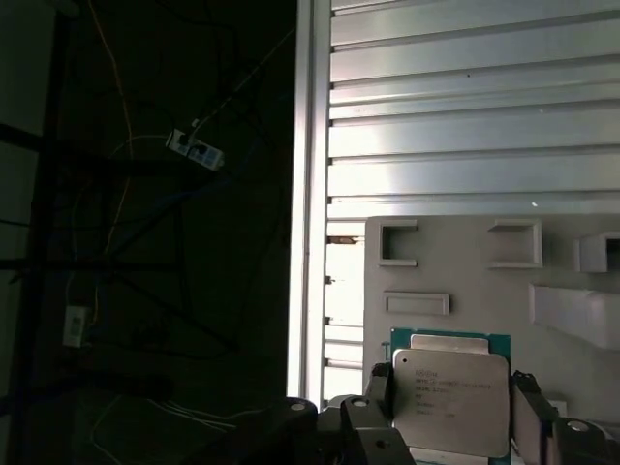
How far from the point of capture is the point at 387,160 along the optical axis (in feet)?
1.220

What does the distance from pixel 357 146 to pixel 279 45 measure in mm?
1037

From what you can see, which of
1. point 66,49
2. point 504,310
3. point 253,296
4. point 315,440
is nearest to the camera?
point 315,440

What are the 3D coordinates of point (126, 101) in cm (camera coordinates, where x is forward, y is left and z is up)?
(139.1, 66.4, 50.6)

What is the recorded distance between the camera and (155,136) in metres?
1.342

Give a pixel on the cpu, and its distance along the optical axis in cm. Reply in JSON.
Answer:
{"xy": [451, 402], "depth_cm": 13.7}

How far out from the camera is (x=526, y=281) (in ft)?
1.059

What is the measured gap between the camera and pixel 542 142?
1.100ft

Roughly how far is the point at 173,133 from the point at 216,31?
15.04 inches

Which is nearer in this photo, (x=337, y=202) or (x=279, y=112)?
(x=337, y=202)

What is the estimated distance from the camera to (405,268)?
349mm

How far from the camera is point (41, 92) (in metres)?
1.436

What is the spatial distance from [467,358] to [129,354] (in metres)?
1.358

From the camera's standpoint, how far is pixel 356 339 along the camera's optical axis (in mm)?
362

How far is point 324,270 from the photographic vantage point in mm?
375

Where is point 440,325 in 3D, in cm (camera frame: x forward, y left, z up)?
(33.7, -11.6, -7.5)

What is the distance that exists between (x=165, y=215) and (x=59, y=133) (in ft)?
1.972

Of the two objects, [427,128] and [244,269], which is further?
[244,269]
